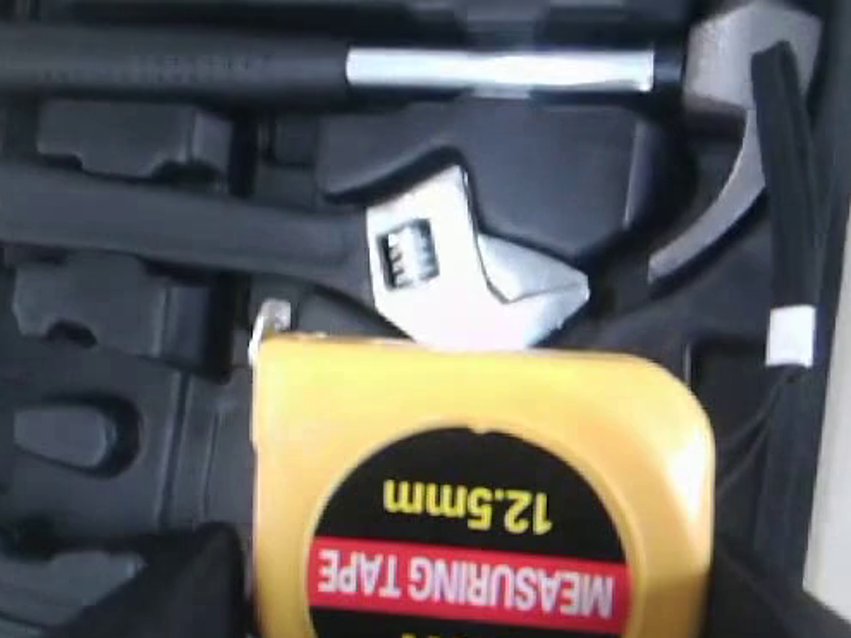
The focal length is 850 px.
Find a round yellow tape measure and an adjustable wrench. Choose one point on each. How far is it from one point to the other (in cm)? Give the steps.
Round yellow tape measure: pixel (483, 533), depth ≈ 10.6 cm
Adjustable wrench: pixel (408, 257), depth ≈ 22.3 cm
Offset across the image ≈ 5.3 cm
Depth offset = 22.3 − 10.6 = 11.7 cm
Distance = √(offset across the image² + depth offset²) = √(5.3² + 11.7²) = 12.8 cm
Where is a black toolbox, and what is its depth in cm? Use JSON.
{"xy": [71, 396], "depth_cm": 25.2}
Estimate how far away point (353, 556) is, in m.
0.107
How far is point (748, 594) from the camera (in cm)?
9.8
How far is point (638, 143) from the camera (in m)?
0.206
